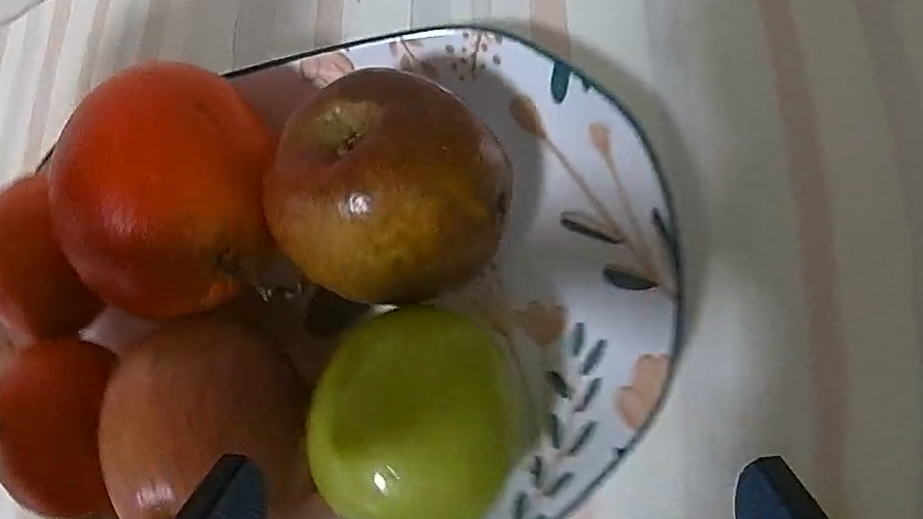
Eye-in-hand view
To widen the gap between the tangerine at pixel (46, 394) and the green apple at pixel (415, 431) by moving only the tangerine at pixel (46, 394), should it be shoved left or right in the image?
A. left
B. right
Answer: A.
Switching this landscape shot to portrait by rotating it 90 degrees to the left, is the tangerine at pixel (46, 394) above or below the green apple?
A. above
B. below
Answer: B.
